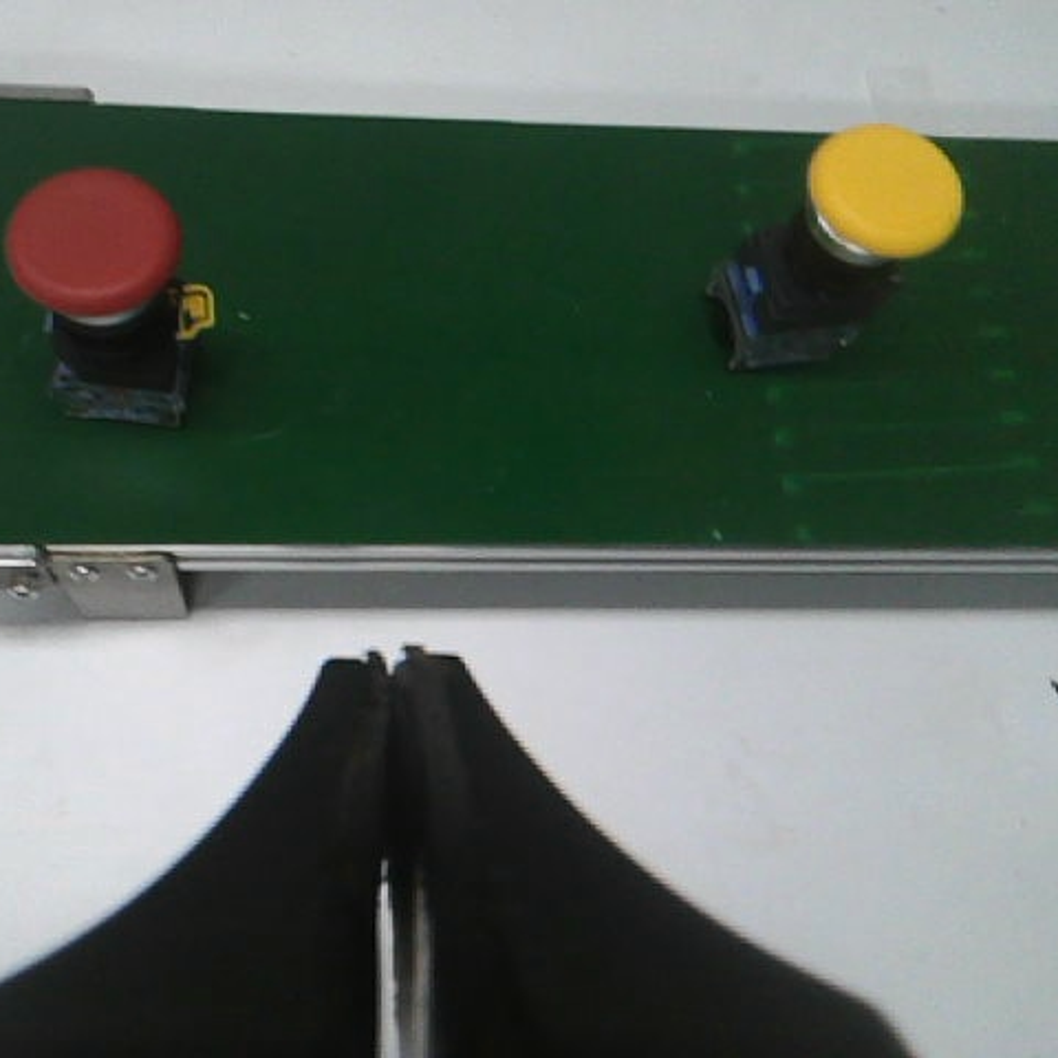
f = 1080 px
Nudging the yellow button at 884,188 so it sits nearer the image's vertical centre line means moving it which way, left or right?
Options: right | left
left
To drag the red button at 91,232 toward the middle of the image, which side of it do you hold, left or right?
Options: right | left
right
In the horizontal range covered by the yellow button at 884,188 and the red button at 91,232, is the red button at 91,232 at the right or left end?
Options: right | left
left
